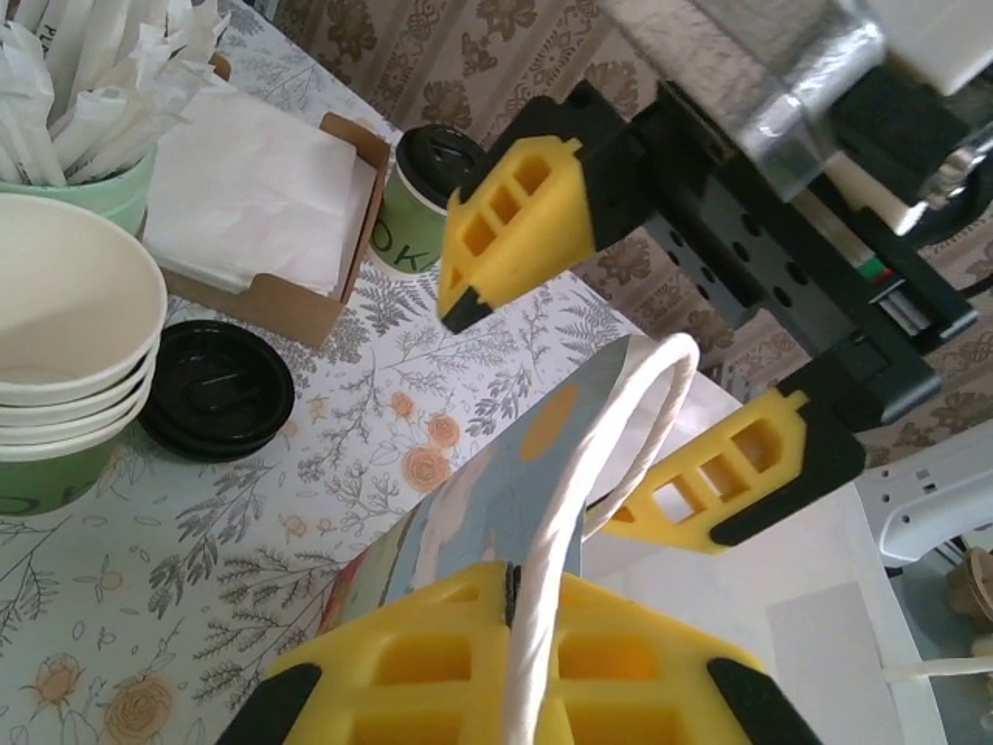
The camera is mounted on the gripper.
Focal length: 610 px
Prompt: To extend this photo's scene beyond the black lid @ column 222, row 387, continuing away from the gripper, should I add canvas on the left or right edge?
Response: left

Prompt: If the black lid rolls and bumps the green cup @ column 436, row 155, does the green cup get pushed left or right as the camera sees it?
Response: right

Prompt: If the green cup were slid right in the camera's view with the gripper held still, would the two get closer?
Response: yes

